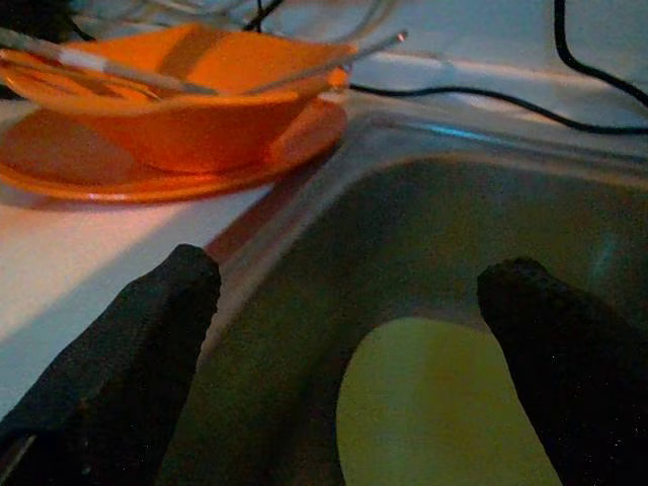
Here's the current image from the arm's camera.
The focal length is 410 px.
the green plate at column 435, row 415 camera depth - 0.279 meters
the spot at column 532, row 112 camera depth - 0.337 meters
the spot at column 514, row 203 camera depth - 0.297 meters
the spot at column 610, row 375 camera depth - 0.063 meters
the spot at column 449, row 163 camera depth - 0.293 meters
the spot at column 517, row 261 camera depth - 0.093 meters
